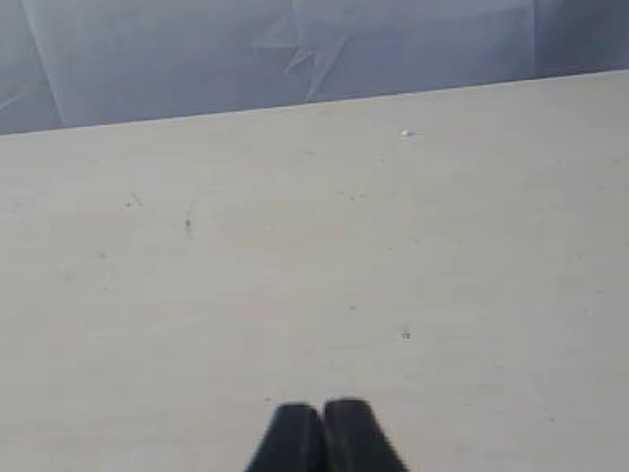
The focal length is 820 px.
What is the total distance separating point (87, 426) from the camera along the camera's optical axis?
1.279 feet

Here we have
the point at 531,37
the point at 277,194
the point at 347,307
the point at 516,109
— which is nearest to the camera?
the point at 347,307

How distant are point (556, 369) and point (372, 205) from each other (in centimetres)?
18.5

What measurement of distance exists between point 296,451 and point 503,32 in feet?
2.386

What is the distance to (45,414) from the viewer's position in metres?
0.400

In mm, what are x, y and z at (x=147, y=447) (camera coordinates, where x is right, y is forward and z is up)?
(-76, 373, -96)

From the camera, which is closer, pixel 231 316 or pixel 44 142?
pixel 231 316

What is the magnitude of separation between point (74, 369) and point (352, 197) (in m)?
0.215

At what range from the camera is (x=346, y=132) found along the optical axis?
63.7 centimetres

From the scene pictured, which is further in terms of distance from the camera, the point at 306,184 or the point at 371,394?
the point at 306,184

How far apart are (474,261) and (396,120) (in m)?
0.205

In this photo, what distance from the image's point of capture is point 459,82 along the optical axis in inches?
31.50

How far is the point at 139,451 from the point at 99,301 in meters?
0.129

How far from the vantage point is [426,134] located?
619 millimetres

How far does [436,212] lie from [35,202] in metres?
0.286

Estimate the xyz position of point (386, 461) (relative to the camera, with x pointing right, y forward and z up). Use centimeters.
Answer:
(0.8, 9.7, -2.7)

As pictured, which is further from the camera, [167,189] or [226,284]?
[167,189]

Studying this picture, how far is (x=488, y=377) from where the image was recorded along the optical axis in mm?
389

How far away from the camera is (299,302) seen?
0.456 m

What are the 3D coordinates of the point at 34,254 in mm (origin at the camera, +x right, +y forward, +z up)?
(-180, 529, -12)

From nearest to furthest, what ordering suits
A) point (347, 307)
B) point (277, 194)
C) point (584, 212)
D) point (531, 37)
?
1. point (347, 307)
2. point (584, 212)
3. point (277, 194)
4. point (531, 37)

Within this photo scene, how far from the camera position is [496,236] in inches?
19.33

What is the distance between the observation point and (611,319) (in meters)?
0.416
